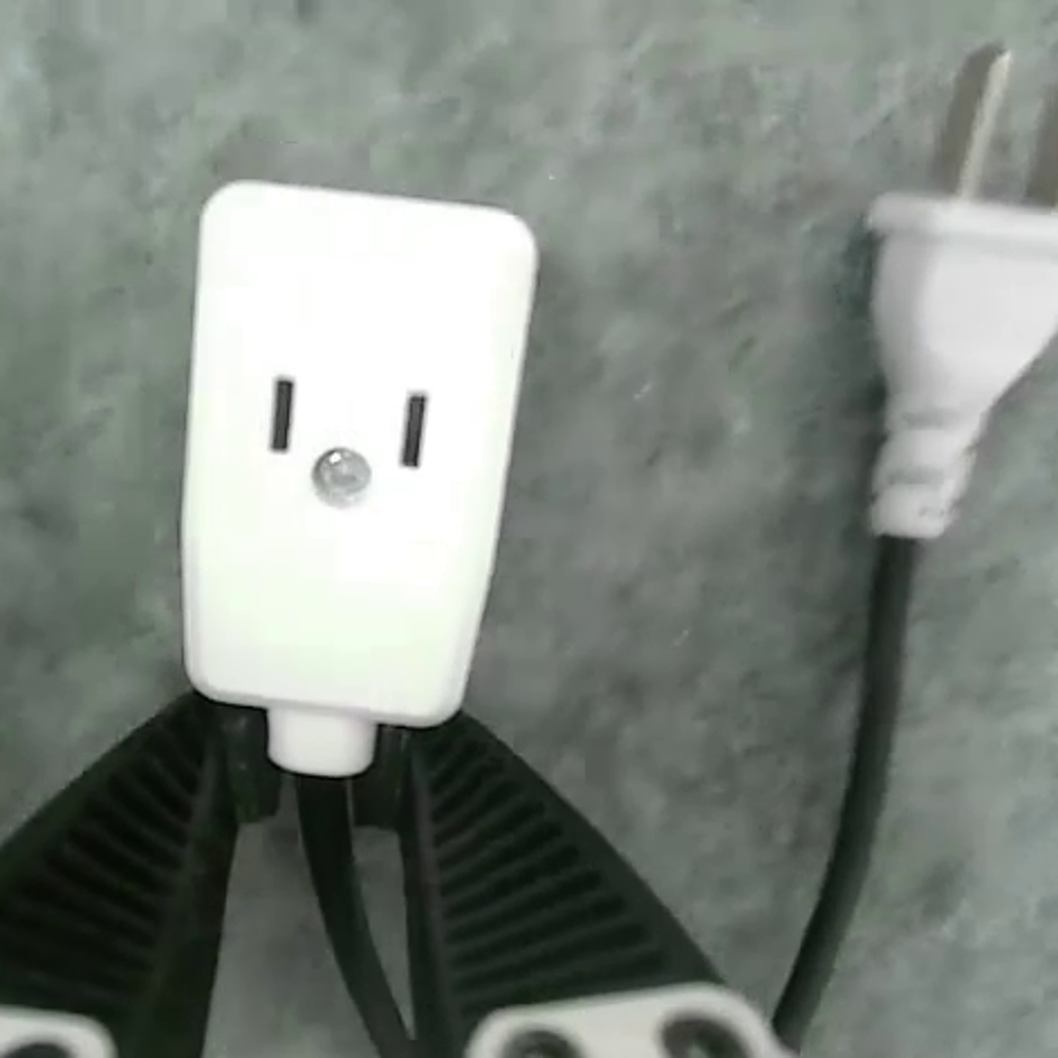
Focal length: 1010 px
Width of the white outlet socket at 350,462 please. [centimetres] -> Approximately 3 centimetres.
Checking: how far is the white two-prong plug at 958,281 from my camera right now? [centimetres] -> Looks like 11 centimetres.
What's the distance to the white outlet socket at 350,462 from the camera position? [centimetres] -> I'd say 10 centimetres.
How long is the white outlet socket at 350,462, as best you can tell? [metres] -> Roughly 0.06 metres.
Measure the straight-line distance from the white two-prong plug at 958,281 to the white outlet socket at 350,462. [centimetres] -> They're about 7 centimetres apart.
